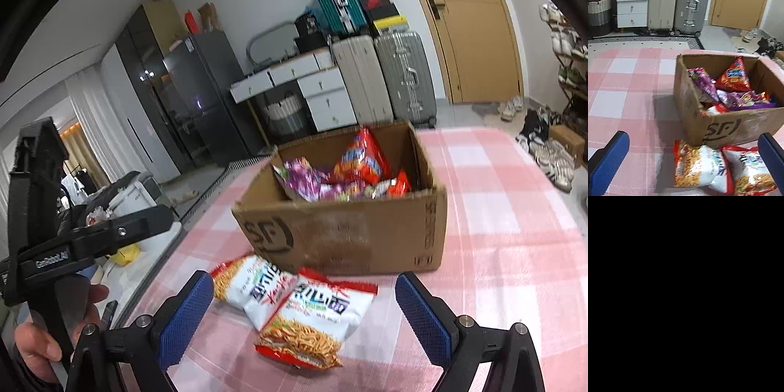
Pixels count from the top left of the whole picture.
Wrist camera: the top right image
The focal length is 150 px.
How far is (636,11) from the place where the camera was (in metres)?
1.532

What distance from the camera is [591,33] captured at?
152.5cm

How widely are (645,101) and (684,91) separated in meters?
0.116

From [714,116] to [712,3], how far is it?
2.472 meters

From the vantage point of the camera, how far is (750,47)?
1926mm

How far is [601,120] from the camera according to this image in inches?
11.19

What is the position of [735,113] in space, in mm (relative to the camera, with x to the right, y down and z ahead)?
(67, 21, 202)

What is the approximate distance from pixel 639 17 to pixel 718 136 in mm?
1810

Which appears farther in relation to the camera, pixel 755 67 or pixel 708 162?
pixel 755 67

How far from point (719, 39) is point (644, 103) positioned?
1.921 meters

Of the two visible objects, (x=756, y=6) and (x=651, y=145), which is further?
(x=756, y=6)

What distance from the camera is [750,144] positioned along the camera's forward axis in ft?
0.949

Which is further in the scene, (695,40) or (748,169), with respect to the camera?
(695,40)

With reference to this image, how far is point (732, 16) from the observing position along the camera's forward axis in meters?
2.313

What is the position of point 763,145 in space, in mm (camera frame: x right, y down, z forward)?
(56, 35, 98)

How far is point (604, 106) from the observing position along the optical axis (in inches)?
12.20

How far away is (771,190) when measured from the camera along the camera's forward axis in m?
0.187
